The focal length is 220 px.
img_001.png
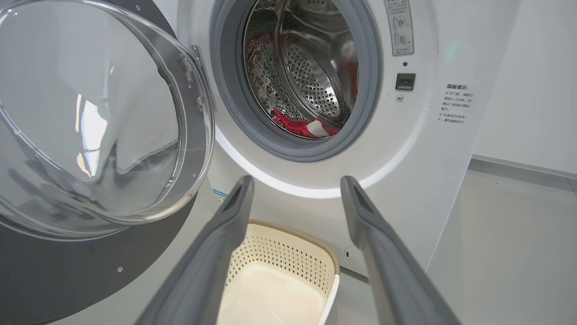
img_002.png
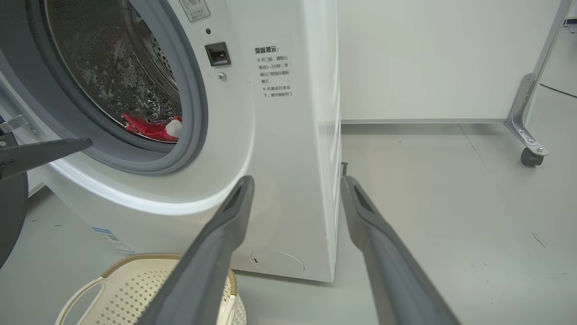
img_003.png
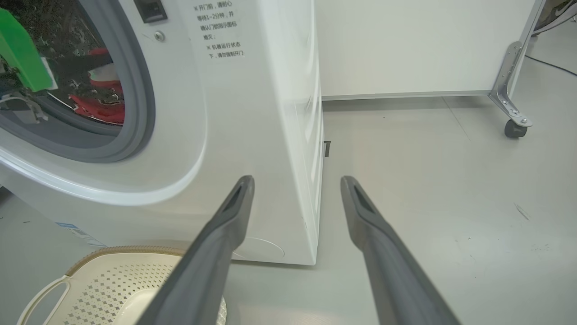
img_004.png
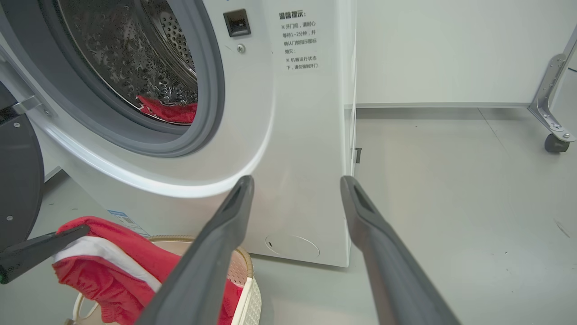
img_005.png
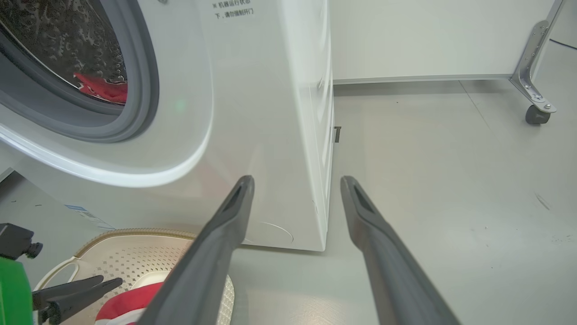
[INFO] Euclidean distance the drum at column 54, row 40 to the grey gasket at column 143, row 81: 36.6 centimeters.
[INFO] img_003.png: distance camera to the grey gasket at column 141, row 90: 21.9 centimeters.
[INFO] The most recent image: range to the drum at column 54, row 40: 38.1 centimeters.
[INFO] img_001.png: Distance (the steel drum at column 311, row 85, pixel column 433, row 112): 52.7 centimeters.
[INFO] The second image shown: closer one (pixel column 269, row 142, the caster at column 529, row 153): Pixel column 269, row 142.
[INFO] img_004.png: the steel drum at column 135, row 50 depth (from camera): 53.3 centimeters.
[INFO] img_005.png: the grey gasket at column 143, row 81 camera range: 22.0 centimeters.
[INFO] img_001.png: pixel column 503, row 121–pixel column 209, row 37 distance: 88.3 centimeters.
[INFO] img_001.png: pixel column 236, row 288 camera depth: 52.7 centimeters.
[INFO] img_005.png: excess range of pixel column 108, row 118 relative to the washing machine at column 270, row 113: 8.9 centimeters.
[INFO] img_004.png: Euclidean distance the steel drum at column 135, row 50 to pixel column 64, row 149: 30.9 centimeters.
